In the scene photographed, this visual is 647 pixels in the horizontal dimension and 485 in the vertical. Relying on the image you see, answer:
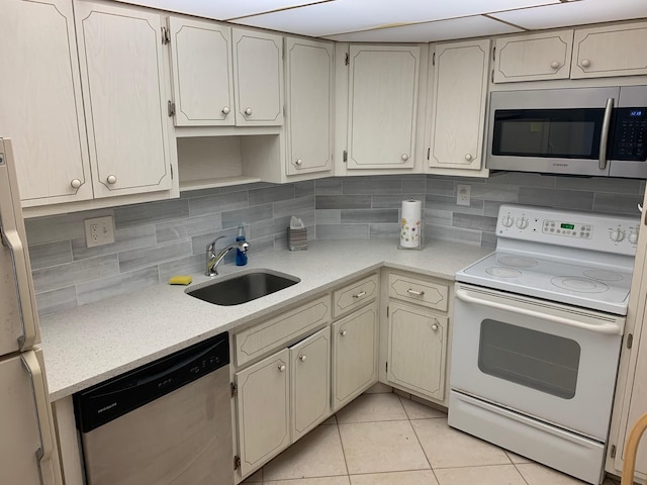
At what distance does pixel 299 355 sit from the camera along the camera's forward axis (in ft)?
7.52

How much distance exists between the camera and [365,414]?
2.80m

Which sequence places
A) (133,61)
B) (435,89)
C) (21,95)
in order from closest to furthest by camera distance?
(21,95), (133,61), (435,89)

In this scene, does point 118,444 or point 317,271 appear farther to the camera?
point 317,271

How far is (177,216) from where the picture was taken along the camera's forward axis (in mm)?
2383

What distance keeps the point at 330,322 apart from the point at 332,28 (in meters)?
1.36

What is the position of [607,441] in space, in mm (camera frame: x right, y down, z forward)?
(1219, 854, 2174)

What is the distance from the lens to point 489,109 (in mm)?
2486

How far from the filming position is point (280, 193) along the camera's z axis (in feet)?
9.52

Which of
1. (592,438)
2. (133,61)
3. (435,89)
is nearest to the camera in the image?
(133,61)

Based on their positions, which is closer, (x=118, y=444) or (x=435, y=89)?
(x=118, y=444)

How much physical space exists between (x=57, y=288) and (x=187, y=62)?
101cm

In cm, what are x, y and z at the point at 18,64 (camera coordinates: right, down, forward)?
(-89, -52, 148)

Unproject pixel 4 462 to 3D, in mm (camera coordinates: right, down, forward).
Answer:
(-792, 546, 1256)

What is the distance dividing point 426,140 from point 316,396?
1449 mm

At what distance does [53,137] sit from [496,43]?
6.46 feet

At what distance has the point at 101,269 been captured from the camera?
83.0 inches

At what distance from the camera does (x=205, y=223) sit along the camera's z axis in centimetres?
251

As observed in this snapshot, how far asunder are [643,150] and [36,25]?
2276 mm

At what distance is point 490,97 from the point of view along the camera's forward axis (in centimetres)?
247

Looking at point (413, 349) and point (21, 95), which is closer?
point (21, 95)

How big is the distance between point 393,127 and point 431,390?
1427 millimetres

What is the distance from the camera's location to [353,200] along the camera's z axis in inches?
123
